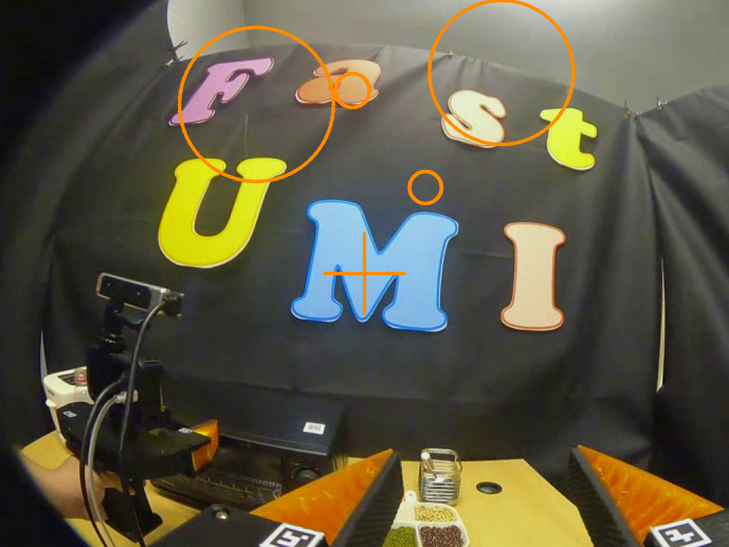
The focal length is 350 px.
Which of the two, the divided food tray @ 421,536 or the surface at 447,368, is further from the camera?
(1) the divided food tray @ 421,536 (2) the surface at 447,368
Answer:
2
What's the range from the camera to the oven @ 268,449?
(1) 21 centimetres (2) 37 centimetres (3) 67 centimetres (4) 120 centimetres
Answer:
2
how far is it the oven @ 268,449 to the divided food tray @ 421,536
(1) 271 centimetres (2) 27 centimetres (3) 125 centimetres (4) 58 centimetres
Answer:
2
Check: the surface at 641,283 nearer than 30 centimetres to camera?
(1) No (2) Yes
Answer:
1
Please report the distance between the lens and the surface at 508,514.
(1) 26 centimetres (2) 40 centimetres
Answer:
2
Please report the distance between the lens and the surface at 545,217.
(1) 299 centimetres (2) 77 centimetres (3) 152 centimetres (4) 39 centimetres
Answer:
2
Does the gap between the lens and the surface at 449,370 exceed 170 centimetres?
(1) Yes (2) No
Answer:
2
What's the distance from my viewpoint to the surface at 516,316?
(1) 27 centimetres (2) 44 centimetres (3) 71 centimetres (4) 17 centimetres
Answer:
3
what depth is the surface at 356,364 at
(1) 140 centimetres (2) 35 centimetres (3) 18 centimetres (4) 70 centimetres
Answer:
4
